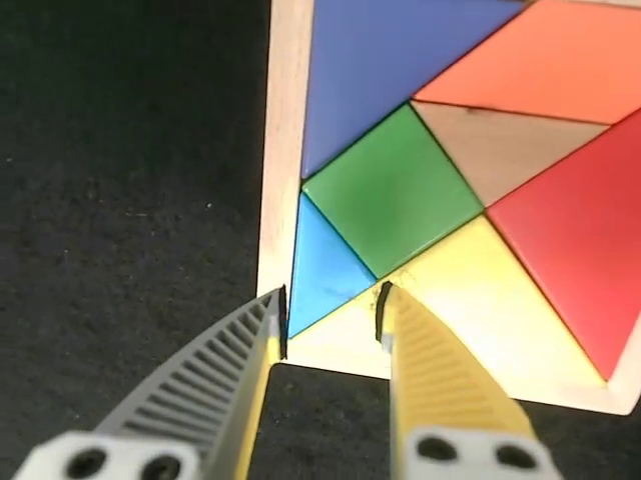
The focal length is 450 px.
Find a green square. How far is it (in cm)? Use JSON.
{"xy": [393, 190], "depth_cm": 12.5}
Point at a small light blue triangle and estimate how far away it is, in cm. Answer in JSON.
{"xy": [321, 264], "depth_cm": 13.6}
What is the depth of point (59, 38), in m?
0.13
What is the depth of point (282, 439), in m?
0.17
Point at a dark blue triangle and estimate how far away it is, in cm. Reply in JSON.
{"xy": [390, 60], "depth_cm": 11.3}
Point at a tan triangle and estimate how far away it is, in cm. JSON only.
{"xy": [502, 151], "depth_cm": 11.8}
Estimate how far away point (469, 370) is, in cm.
9.3
